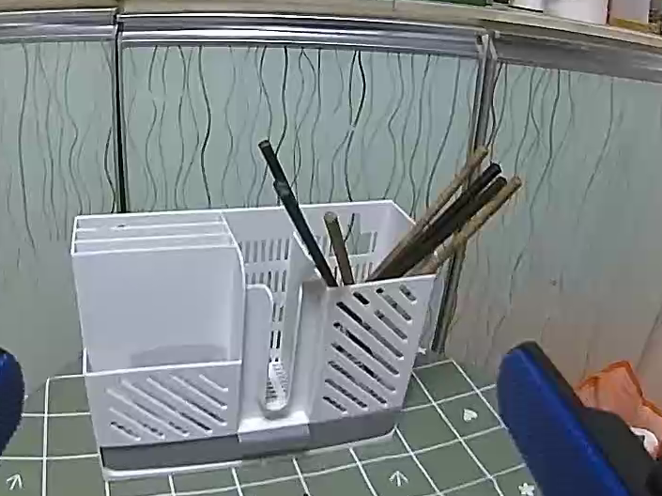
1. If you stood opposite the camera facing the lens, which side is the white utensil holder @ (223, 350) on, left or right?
Right
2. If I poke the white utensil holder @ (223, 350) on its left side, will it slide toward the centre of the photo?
Yes
